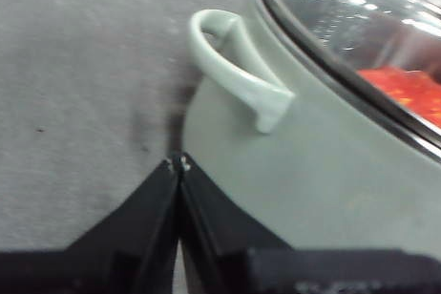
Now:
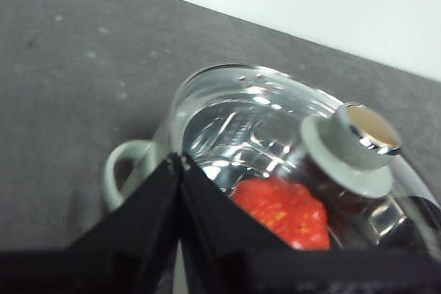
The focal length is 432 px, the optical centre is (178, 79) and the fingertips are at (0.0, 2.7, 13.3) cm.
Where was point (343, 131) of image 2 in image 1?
out of view
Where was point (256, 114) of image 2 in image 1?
[345, 15]
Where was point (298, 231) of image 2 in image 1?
[431, 116]
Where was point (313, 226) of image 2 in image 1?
out of view
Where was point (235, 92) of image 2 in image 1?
out of view
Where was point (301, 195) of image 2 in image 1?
[424, 80]
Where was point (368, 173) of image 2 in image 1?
out of view
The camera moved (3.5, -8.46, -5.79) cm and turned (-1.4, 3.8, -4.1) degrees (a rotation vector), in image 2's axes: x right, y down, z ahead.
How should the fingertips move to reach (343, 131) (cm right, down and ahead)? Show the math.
In image 1: out of view, so can't triangulate
Depth by eye: about 27.9 cm
Right of the camera = (x - centre x) * depth / focal length = (343 - 178) * 27.9 / 432 = 10.7 cm
Down from the camera = (y - centre y) * depth / focal length = (131 - 79) * 27.9 / 432 = 3.4 cm
From the fingertips = (right, down, depth) - fingertips = (10.7, 3.4, 27.9) - (0.0, 2.7, 13.3) = (10.7, 0.7, 14.6) cm
Between the fingers? no
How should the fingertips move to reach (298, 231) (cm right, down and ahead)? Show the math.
In image 1: (431, 116)
Lens distortion: small
Without the rotation = (431, 116) rotated by (1.4, -3.8, 4.1) degrees = (391, 121)
Shift in y = 121 - 231 = -110 px
Pixels from centre = 121 - 79 = 42 px
Depth = (focal length * move down - pixels from centre * move ahead) / shift = (432 * (-8.46) - 42 * (-5.79)) / (-110) = (-3654.72 - (-243.18)) / (-110) = -3411.54 / (-110) = 31.0 cm
Right of the camera = (x - centre x) * depth / focal length = (298 - 178) * 31.0 / 432 = 8.6 cm
Down from the camera = (y - centre y) * depth / focal length = (231 - 79) * 31.0 / 432 = 10.9 cm
From the fingertips = (right, down, depth) - fingertips = (8.6, 10.9, 31.0) - (0.0, 2.7, 13.3) = (8.6, 8.2, 17.7) cm
Between the fingers? no
